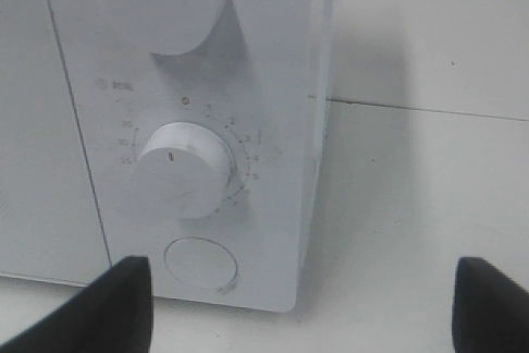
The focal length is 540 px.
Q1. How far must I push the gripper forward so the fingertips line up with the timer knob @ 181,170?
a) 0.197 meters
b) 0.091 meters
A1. b) 0.091 meters

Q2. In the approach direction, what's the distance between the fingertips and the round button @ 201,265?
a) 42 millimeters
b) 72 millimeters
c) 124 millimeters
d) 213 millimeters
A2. c) 124 millimeters

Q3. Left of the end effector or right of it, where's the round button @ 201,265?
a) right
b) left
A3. b) left

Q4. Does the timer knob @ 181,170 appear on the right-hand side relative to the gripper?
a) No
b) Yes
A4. a) No

